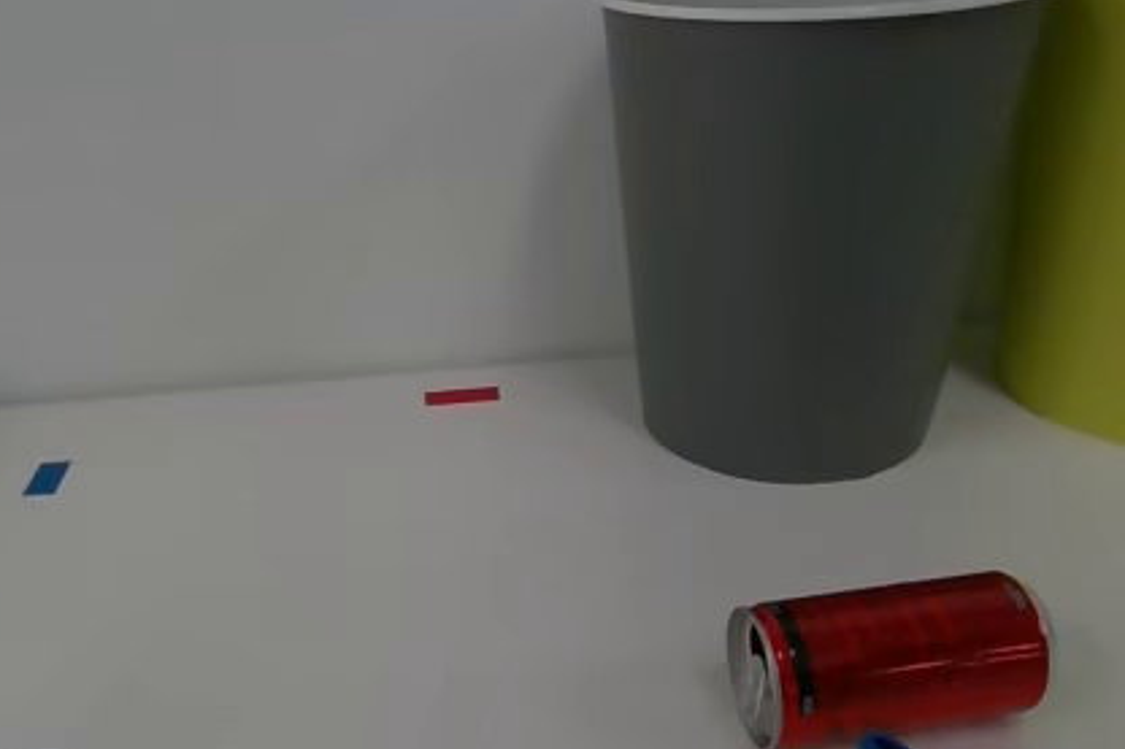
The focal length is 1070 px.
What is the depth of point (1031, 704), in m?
0.373
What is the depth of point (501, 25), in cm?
58.7
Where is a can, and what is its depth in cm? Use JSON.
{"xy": [888, 658], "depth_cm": 36.2}
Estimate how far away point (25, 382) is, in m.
0.683
